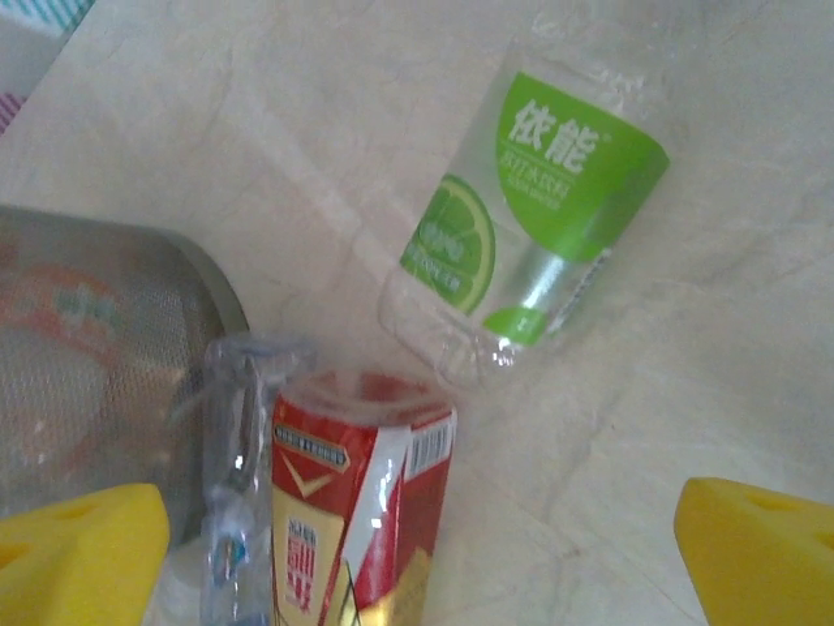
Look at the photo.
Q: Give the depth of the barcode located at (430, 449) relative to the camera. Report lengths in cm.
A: 20.1 cm
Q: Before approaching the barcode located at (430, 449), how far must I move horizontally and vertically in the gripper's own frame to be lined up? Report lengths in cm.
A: 0.6 cm right, 6.4 cm down
